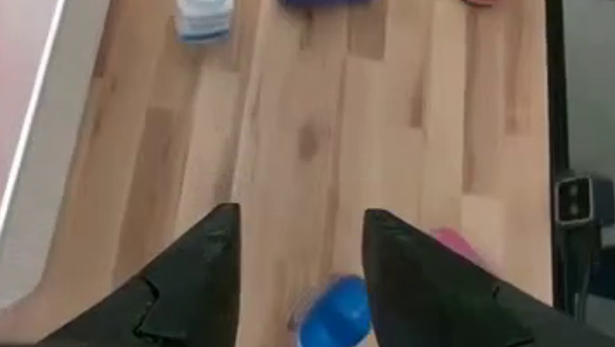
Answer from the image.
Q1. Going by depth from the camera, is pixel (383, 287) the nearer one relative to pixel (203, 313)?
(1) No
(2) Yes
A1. 1

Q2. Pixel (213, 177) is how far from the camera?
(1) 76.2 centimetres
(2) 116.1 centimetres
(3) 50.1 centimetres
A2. 3

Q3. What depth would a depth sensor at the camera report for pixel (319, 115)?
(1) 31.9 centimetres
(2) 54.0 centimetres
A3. 2

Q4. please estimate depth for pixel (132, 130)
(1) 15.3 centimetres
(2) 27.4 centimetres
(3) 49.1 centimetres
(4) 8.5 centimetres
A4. 3

